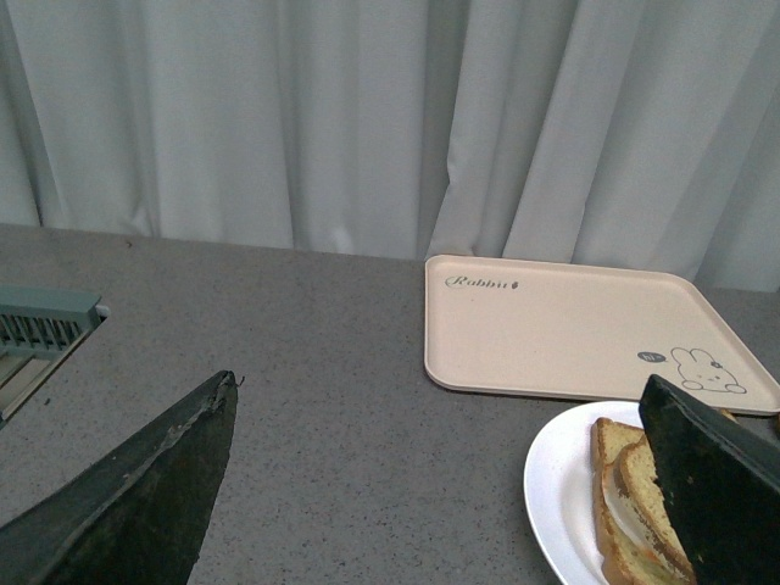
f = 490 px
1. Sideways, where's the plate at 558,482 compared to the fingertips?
right 126 millimeters
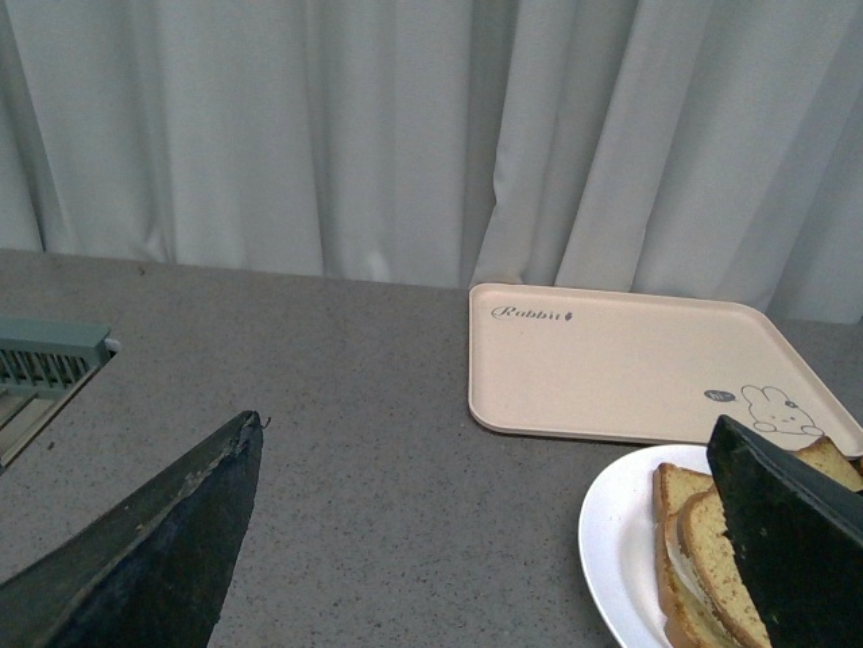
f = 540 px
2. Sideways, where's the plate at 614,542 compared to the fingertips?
right 120 millimeters
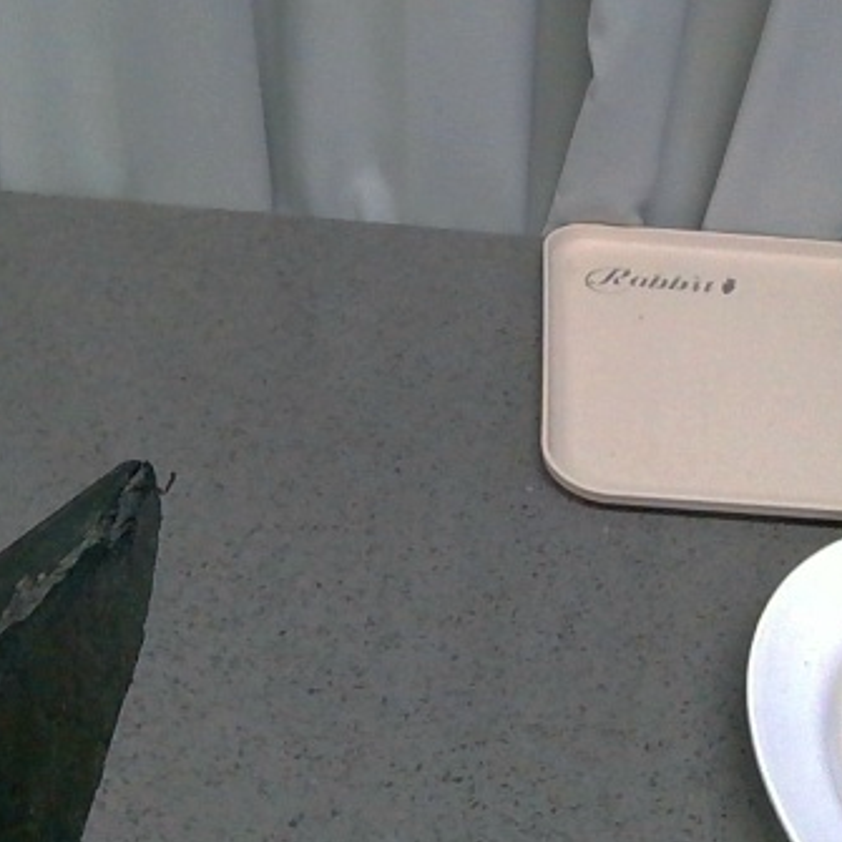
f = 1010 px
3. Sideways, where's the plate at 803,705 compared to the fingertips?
right 115 millimeters
